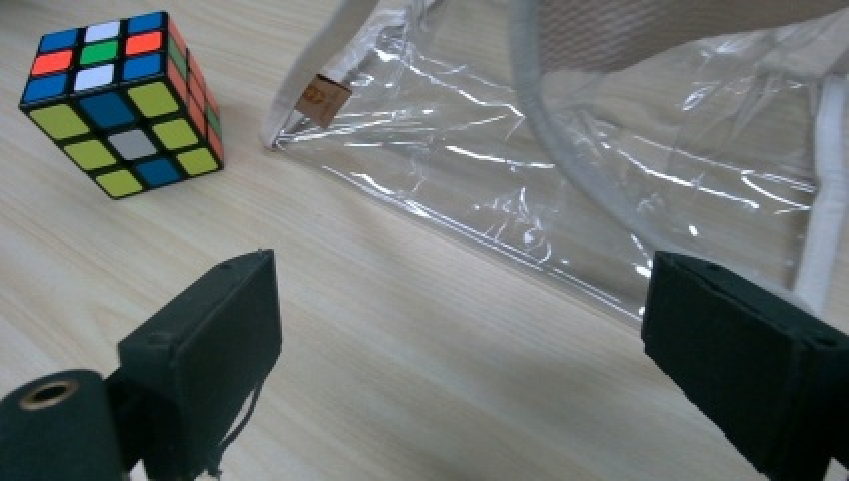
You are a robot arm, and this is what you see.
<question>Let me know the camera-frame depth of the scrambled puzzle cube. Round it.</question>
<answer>0.18 metres.</answer>
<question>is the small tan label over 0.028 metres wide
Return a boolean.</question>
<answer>False</answer>
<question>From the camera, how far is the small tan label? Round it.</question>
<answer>0.20 metres.</answer>
